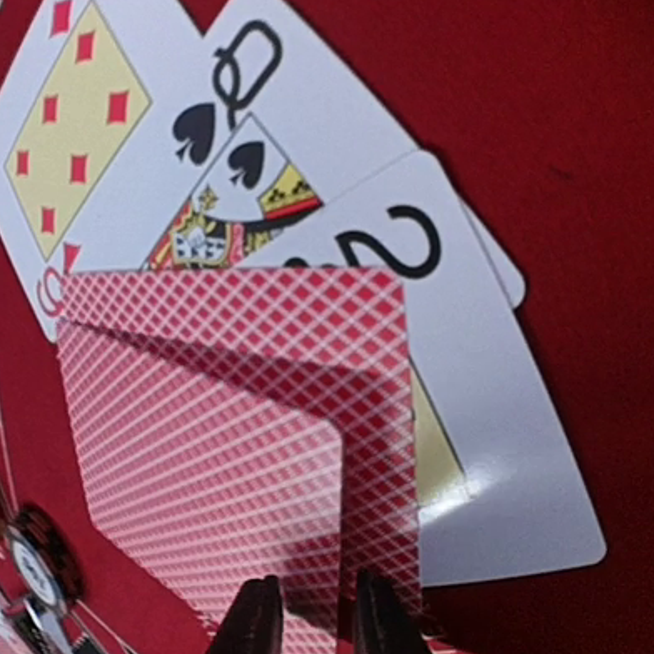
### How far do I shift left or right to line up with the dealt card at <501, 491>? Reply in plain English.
The side offset from the fingertips to the dealt card at <501, 491> works out to 2.6cm right.

